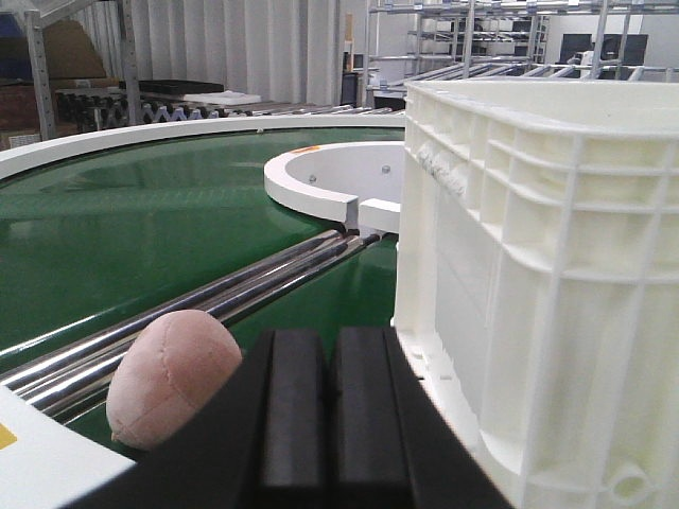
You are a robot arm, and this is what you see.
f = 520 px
How far does the camera sit from the spot at 98,481? Roughly is fine. Say it as you would aloud.

eleven inches

Find the depth of the spot at 219,215. Roughly is fine. Say it as you would aloud.

thirty-one inches

i need the depth for the spot at 307,345
Roughly is fine. Say it as you would aloud.

four inches

